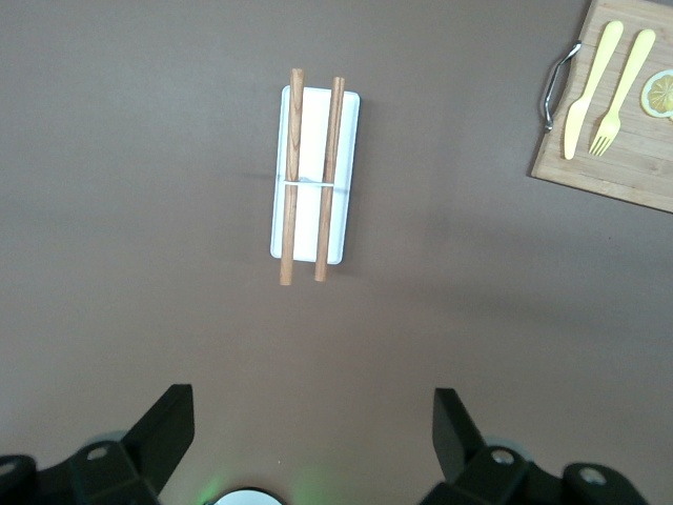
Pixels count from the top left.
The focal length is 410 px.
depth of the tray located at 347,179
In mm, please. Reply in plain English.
Relative to the camera, the tray located at 347,179 sits at a depth of 579mm.
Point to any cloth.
I don't see the cloth anywhere in the frame.
